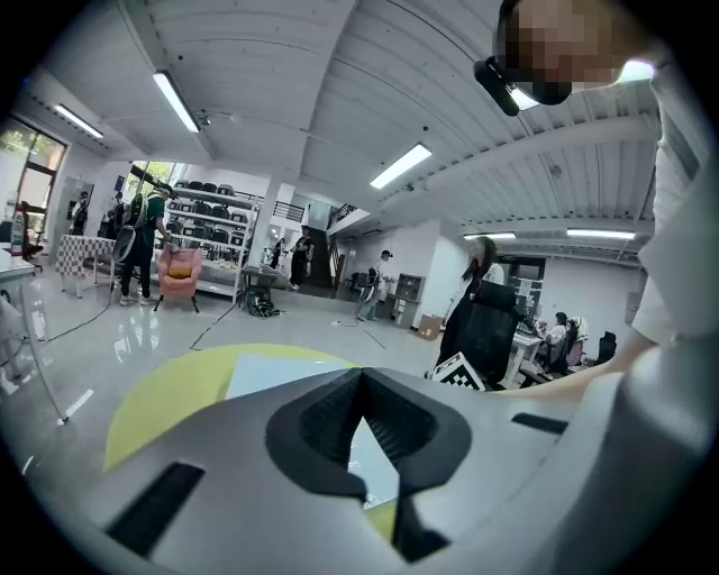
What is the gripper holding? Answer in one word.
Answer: Nothing
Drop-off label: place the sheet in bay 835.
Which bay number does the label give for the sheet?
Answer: The label says the sheet goes in bay 835.
Hey, which is nearer the camera, the spot at pixel x=269, y=216 or the spot at pixel x=407, y=332?
Answer: The spot at pixel x=269, y=216
Could you work out the distance between the box located at x=264, y=376 and the spot at pixel x=297, y=175 in centimeters?
Answer: 372 cm
Depth-wise, how much farther is the spot at pixel x=297, y=175 than the box located at x=264, y=376 in centimeters?
Answer: 265 cm
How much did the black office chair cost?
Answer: I can't tell the chair's price from the photo.
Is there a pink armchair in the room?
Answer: Yes, there is a pink armchair on the left side of the room.
In this picture, how far from the camera is the spot at pixel x=343, y=334 in centimeters?
Answer: 269 cm
